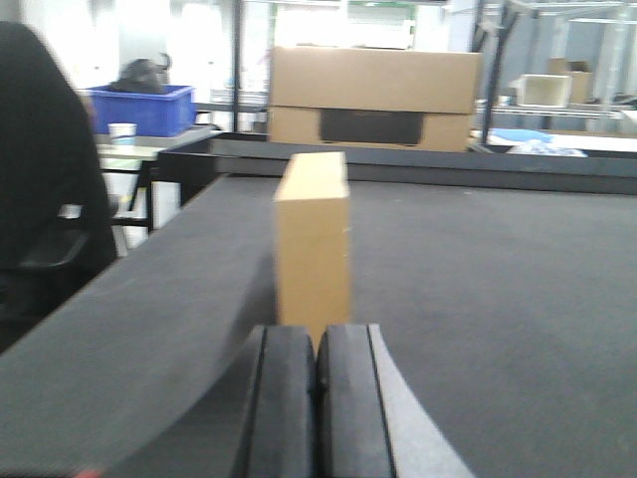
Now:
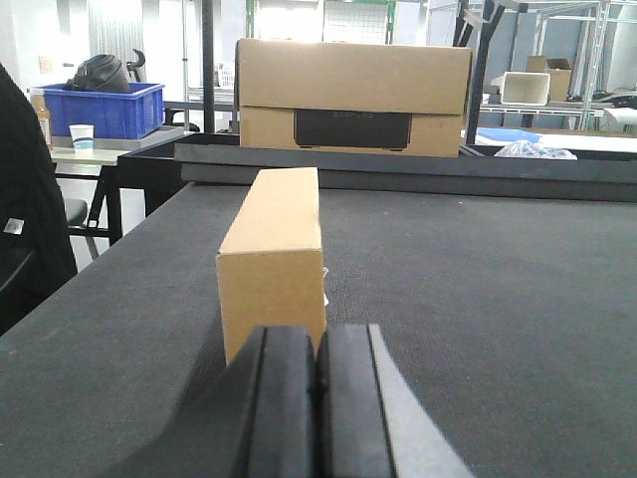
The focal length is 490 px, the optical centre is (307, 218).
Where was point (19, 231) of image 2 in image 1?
[74, 215]
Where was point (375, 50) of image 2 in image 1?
[393, 55]
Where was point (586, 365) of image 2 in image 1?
[554, 312]
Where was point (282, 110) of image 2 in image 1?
[308, 109]
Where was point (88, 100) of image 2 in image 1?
[126, 100]
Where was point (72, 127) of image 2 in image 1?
[110, 126]
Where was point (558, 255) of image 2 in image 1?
[549, 235]
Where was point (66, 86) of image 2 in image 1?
[107, 87]
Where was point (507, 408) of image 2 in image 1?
[484, 336]
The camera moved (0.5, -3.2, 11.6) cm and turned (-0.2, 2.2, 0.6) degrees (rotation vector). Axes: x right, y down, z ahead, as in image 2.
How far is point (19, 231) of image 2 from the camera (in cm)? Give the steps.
Match in image 1: (74, 215)
Lens distortion: small
With the camera's turn undone = (74, 215) rotated by (0.2, -2.2, -0.6) degrees = (50, 216)
Parallax in x = 50 - 19 = 31 px
Pixels from centre = 50 - 307 = -257 px
Depth = (focal length * move right - pixels from centre * move ahead) / parallax = (490 * 0.5 - (-257) * 11.6) / 31 = (245 - (-2981.2)) / 31 = 3226.2 / 31 = 104.1 cm
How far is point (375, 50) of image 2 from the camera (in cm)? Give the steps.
Match in image 1: (393, 55)
Lens distortion: small
With the camera's turn undone = (393, 55) rotated by (0.2, -2.2, -0.6) degrees = (372, 53)
Parallax in x = 372 - 375 = -3 px, too small to triangulate
Depth ≈ 98.3 cm
